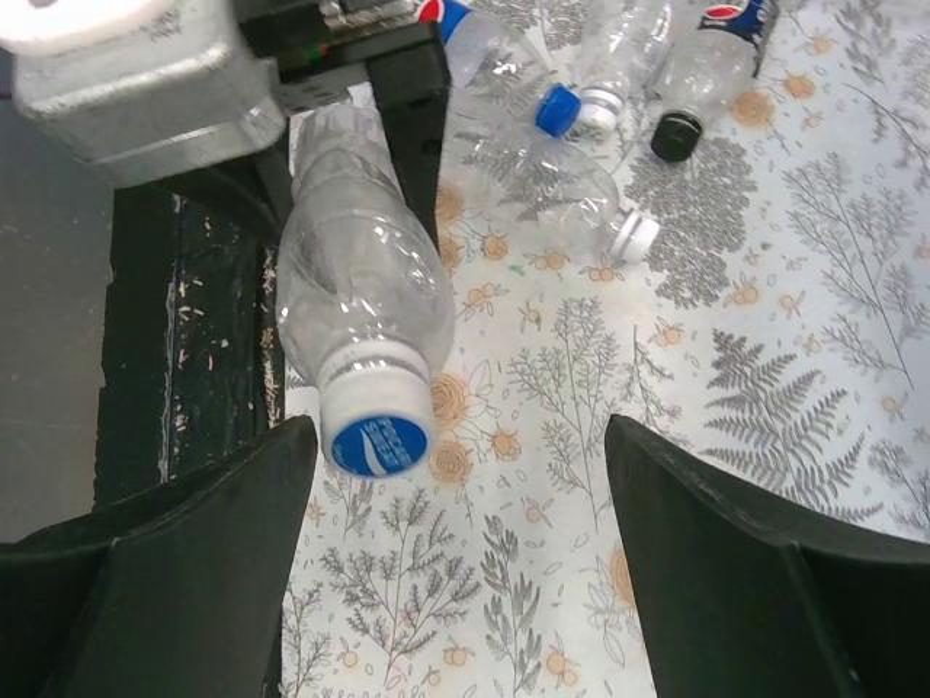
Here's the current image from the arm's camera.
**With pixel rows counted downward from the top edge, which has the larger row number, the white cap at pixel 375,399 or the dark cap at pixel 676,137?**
the white cap

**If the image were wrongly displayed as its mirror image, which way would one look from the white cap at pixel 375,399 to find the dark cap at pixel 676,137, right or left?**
left

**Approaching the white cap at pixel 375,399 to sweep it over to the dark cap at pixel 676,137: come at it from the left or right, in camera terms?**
left

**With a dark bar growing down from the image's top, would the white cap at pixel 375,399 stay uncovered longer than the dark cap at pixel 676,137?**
yes

